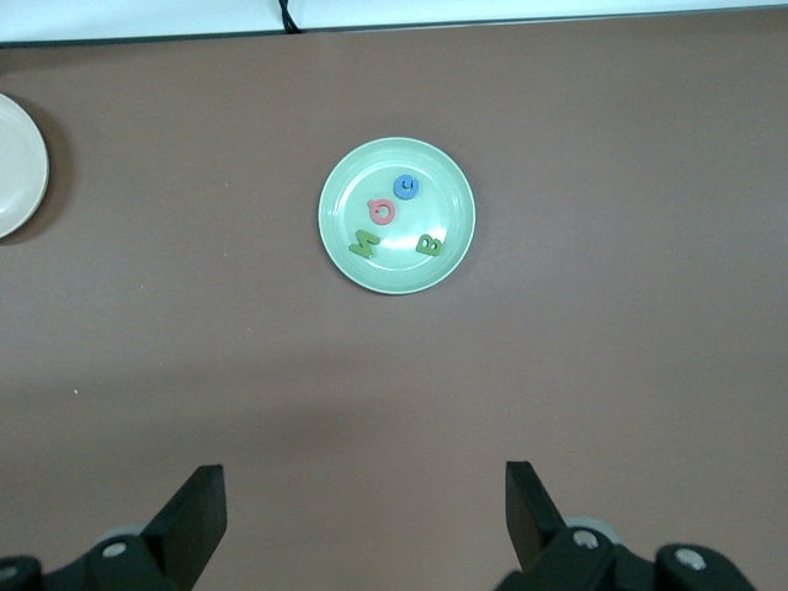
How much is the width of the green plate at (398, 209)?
196 millimetres.
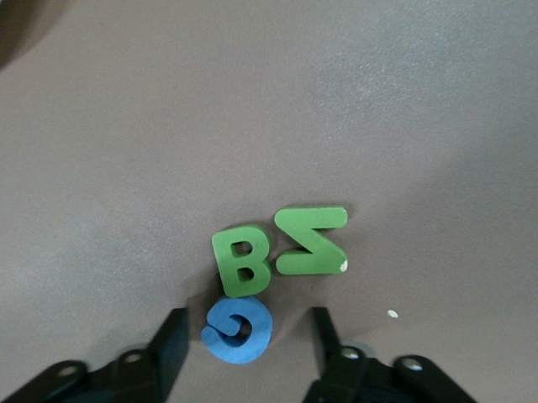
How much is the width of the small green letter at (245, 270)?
22 millimetres.
